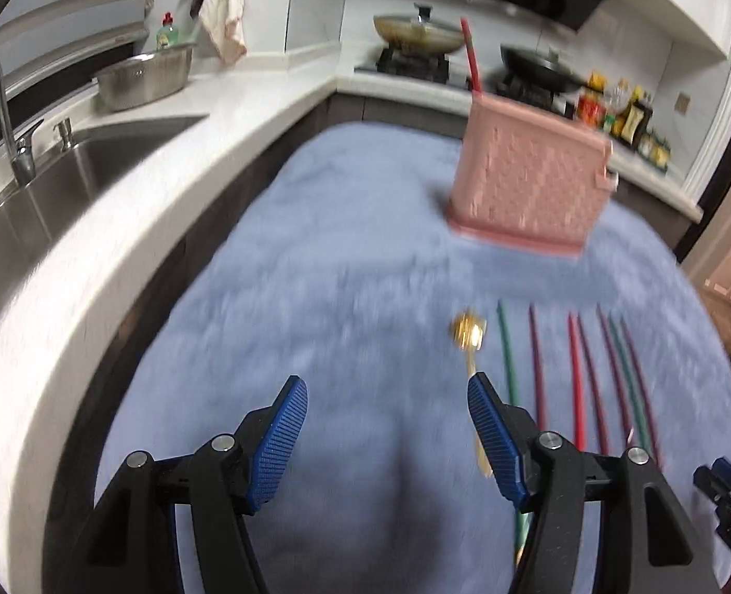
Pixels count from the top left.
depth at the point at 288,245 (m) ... 0.290
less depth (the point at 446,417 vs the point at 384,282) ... point at 446,417
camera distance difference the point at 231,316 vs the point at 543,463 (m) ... 0.164
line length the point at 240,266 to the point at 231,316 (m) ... 0.059
